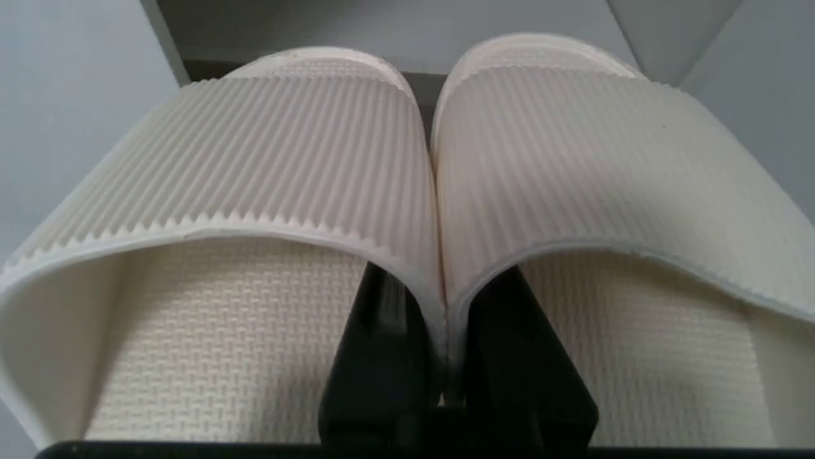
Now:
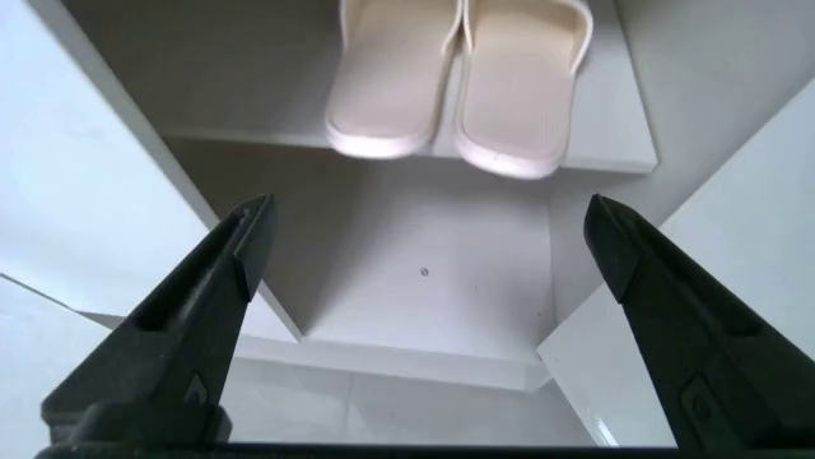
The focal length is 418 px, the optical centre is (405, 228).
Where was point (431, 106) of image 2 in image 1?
moved
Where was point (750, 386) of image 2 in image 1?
on the gripper
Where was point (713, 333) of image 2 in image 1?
on the gripper
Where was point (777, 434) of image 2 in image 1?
on the gripper
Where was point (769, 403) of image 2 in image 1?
on the gripper
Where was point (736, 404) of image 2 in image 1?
on the gripper
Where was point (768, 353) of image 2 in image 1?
on the gripper
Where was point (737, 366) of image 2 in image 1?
on the gripper
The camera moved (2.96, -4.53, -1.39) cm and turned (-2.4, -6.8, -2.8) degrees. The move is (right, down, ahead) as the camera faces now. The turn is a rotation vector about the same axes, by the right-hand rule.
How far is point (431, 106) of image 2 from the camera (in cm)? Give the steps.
In image 1: it moved, so can't triangulate
Depth: about 24.9 cm
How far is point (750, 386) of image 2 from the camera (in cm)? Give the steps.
In image 1: it moves with the camera, so can't triangulate
Depth: about 6.5 cm
